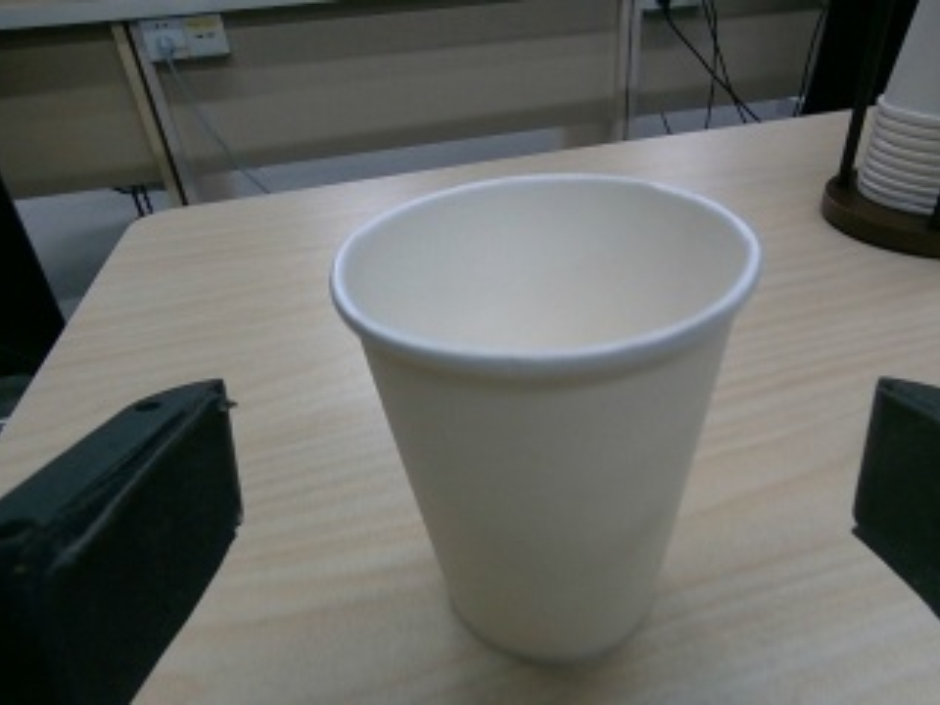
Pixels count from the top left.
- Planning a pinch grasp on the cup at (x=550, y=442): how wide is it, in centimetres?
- around 6.3cm
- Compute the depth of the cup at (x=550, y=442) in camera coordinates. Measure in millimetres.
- around 98mm
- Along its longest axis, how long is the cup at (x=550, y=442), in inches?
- around 3.8in
